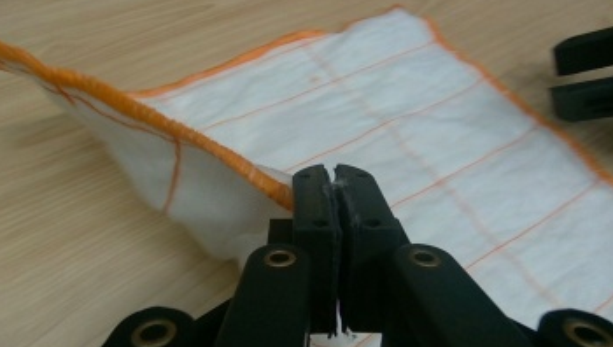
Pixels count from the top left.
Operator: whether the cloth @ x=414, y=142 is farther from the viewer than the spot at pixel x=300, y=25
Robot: No
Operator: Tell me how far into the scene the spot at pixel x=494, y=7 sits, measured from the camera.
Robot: 320 millimetres
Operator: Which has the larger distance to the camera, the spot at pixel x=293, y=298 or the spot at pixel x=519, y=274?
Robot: The spot at pixel x=519, y=274
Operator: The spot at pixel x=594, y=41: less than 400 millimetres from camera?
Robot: Yes
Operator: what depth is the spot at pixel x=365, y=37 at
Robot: 270 millimetres
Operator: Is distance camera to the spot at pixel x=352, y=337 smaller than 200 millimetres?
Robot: Yes
